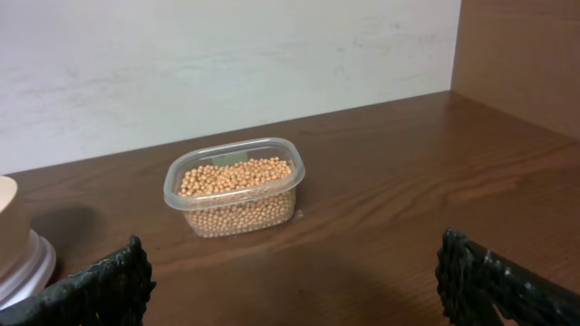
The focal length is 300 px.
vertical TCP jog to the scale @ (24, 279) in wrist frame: down: 0.154 m
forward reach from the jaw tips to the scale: 0.140 m
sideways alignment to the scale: left: 0.260 m
